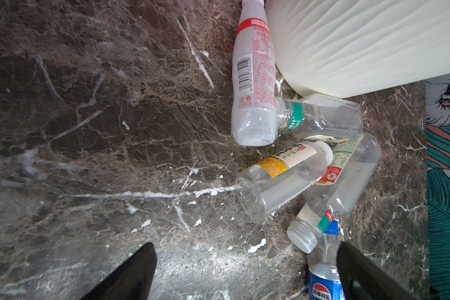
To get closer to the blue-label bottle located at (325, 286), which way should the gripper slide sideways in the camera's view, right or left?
Right.
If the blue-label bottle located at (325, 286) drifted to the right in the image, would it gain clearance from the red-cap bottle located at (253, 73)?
Yes.
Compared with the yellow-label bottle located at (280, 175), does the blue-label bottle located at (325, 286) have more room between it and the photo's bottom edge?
No.
